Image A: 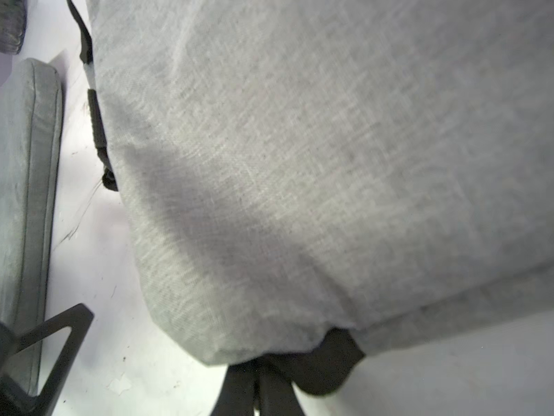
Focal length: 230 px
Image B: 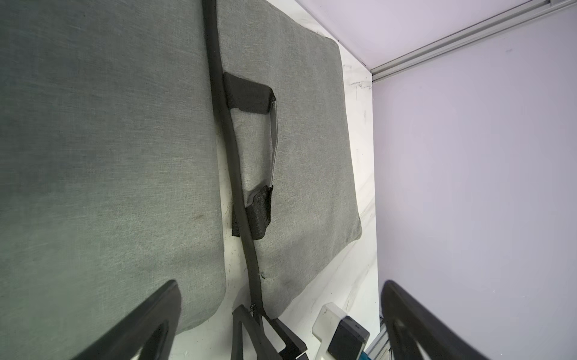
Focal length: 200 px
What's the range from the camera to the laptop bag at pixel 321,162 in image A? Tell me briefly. 7.8 cm or so.
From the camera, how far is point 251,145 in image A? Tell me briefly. Looks like 8.8 cm.
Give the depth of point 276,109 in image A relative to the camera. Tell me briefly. Maybe 8.4 cm.
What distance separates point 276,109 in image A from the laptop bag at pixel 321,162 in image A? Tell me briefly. Roughly 2.5 cm in a straight line.
